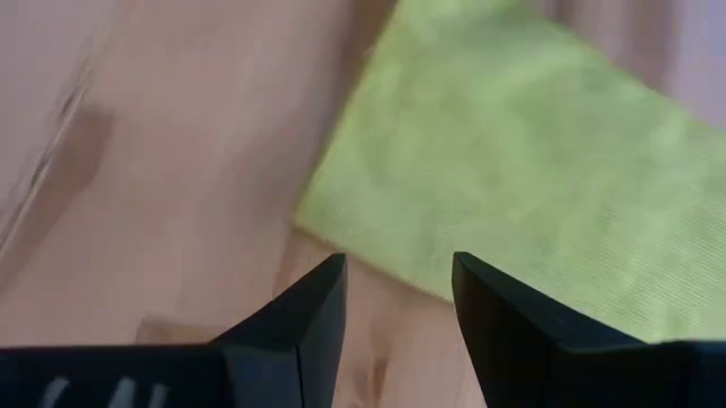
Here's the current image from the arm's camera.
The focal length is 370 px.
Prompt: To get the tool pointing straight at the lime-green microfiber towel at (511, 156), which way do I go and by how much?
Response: Right by 5.7cm; up by 1.6cm

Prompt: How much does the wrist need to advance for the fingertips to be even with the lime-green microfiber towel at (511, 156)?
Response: 7.5cm

